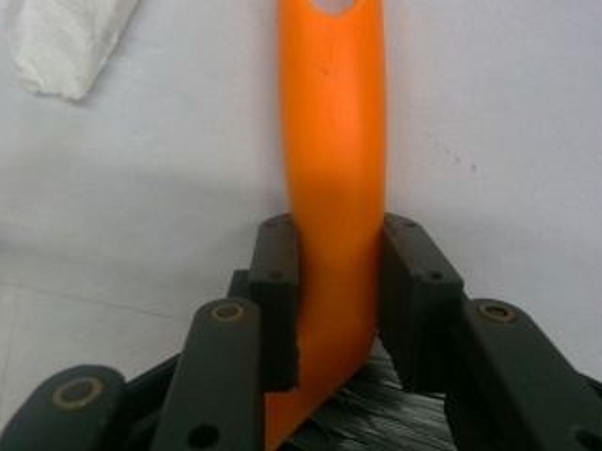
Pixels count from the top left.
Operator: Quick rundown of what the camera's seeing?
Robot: A dark gripper is closed around the orange handle of a brush with dark bristles, over a plain whitish surface. The handle has a hole near its end, cut off by the top of the frame. Something white and crumpled is partly in view at the top left.
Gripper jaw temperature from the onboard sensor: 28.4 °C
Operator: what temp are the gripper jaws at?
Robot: 28.4 °C
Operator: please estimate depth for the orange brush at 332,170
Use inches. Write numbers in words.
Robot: three inches
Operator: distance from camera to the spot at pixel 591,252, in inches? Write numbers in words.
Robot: four inches
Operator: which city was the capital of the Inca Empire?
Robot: Cusco
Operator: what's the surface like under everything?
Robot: Plain, whitish and flat
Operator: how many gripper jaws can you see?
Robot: Two
